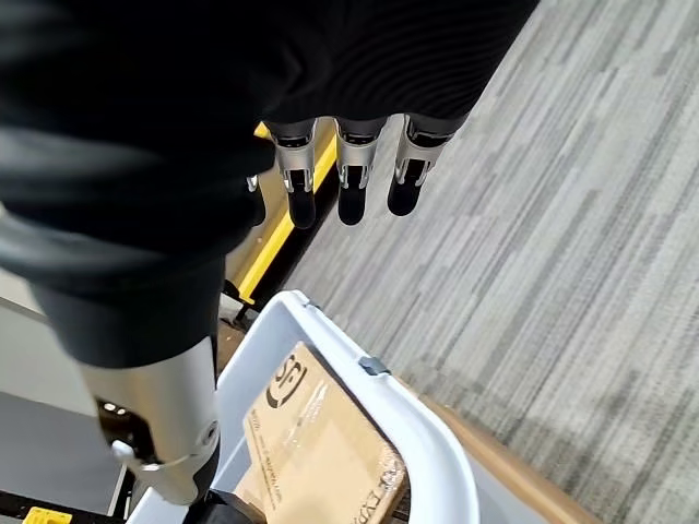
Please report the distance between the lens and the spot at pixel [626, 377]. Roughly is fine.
18 inches

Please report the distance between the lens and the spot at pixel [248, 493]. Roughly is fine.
12 inches

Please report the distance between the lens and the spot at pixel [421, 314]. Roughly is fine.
31 inches

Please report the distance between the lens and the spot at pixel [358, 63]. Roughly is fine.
3 inches

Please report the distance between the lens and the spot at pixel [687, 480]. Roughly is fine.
15 inches

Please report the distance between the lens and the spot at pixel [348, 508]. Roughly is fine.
9 inches

